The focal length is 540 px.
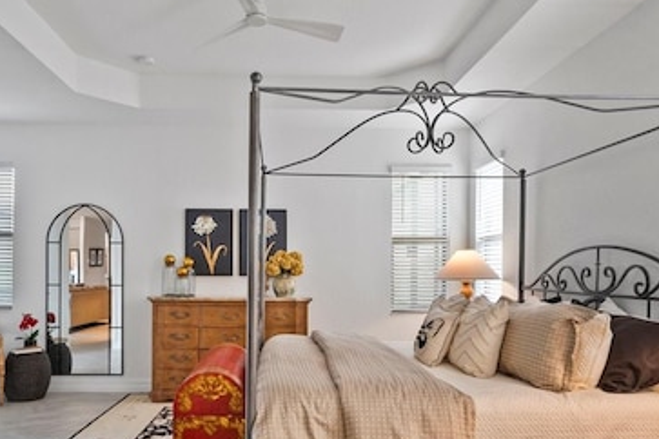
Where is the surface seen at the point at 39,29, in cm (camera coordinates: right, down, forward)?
(-200, -129, 368)

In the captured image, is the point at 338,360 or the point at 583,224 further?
the point at 583,224

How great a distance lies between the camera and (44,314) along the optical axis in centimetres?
505

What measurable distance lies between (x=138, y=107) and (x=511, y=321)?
11.9 feet

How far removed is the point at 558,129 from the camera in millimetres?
3912

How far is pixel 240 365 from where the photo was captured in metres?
2.90

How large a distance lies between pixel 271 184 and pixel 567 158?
8.98 feet

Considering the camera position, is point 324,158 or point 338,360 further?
point 324,158

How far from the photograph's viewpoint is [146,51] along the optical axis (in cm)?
433

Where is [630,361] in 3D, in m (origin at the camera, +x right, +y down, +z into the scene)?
(1.26, 0.61, 2.36)

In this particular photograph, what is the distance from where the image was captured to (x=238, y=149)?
17.7ft

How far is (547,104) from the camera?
13.4 feet

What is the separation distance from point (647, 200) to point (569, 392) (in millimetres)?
1263

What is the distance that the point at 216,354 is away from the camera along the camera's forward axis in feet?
10.0

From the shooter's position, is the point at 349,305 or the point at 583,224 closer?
the point at 583,224

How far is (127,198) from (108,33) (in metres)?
1.76

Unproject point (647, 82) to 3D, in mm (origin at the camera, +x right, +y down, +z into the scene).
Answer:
(1653, -702, 3094)

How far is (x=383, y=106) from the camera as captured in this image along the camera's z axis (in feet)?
16.1

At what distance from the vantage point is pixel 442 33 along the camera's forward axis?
4.13 metres

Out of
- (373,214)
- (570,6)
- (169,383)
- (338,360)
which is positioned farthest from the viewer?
(373,214)

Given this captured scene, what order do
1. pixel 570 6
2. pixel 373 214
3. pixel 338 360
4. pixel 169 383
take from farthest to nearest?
pixel 373 214 > pixel 169 383 > pixel 570 6 > pixel 338 360

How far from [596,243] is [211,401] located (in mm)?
2482

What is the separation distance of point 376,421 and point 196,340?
2979 millimetres
